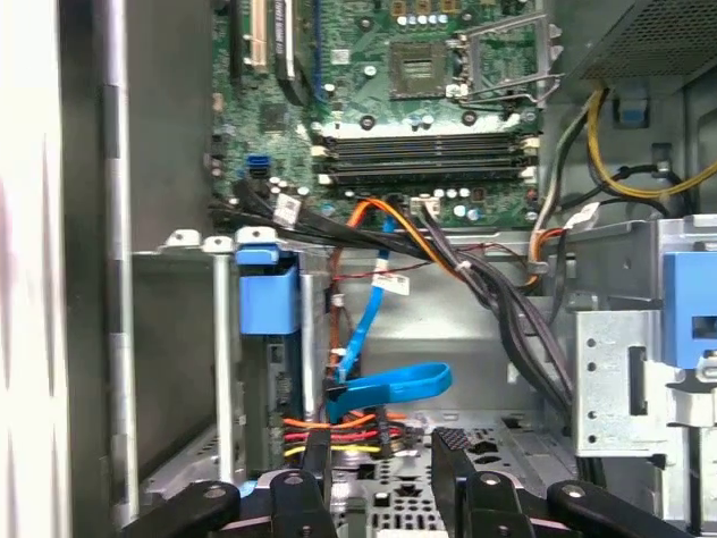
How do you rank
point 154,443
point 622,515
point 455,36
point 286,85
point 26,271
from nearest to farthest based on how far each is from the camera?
point 622,515, point 26,271, point 154,443, point 286,85, point 455,36

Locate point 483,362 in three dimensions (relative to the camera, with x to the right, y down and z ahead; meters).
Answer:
(0.098, 0.073, 0.349)

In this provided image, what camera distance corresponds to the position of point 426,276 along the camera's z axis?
354 mm

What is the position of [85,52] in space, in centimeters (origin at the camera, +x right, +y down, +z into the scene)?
(-11.7, -9.3, 19.1)

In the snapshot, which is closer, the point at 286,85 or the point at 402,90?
the point at 286,85

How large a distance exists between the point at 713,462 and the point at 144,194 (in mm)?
291

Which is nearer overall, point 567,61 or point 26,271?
point 26,271

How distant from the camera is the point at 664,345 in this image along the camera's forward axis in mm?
182

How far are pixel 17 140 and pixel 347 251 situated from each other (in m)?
0.198

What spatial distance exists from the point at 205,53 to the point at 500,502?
0.353 metres

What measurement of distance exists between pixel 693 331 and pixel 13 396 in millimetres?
282

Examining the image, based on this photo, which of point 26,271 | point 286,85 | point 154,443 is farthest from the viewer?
point 286,85

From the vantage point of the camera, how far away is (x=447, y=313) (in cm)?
35.3

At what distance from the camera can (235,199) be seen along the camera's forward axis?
0.340m

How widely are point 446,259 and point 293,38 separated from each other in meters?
0.165

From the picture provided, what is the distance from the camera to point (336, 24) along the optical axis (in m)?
0.343

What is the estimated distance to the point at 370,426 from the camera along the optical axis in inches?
8.23

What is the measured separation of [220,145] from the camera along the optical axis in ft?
1.125

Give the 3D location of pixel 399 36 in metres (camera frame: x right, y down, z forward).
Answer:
(0.031, -0.174, 0.339)

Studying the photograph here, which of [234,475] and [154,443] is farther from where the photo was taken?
[154,443]

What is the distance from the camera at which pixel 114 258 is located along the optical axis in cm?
19.5

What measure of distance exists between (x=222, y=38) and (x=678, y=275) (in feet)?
1.124

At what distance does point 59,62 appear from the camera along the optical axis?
191 millimetres
